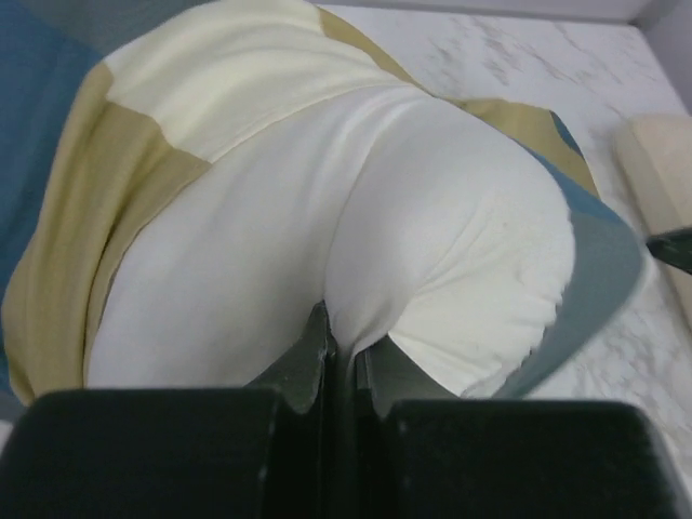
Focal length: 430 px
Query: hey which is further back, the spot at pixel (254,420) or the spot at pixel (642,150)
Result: the spot at pixel (642,150)
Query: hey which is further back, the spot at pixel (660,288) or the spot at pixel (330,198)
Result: the spot at pixel (660,288)
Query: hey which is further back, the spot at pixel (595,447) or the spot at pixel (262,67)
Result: the spot at pixel (262,67)
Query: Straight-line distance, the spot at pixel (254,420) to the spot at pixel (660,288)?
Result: around 653 mm
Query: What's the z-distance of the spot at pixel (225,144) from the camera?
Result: around 181 mm
